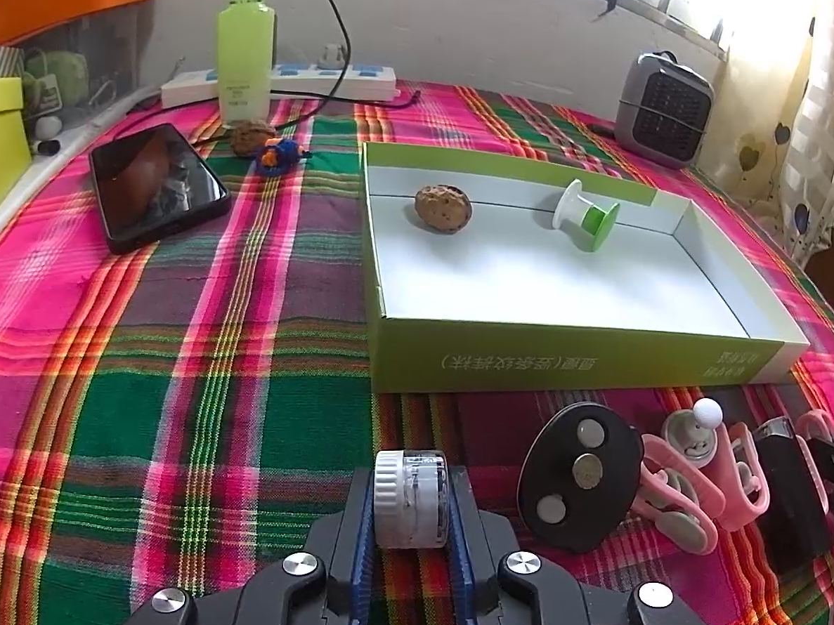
Is the walnut small enough across to fit between gripper fingers set to 2.6 inches? Yep
For the white lid to reach the green bottle, which depth direction relative to the camera is needed: farther or closer? farther
Which way sideways should the black disc move so that it sits halfway across the photo horizontally? left
Suppose the phone doesn't move. Would the white lid have to travel farther from the camera or closer to the camera to reach it? farther
Which side of the image would the walnut move toward on its way to the green bottle, the left or the right? left
